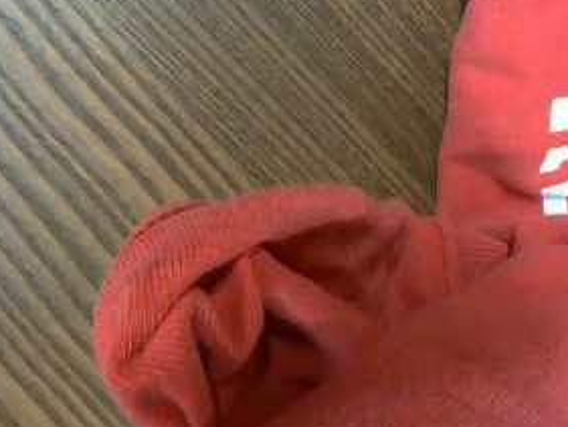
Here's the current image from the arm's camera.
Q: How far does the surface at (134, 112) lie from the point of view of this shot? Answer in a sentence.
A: It's roughly 17.7 cm from the lens.
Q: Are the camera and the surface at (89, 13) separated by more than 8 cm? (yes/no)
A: Yes.
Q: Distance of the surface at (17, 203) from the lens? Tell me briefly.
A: Depth: 17.7 cm.
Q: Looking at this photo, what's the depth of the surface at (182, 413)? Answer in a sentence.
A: It's 9.5 cm away.
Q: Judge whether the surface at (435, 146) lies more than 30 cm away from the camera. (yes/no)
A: No.
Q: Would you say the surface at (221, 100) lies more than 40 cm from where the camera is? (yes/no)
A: No.
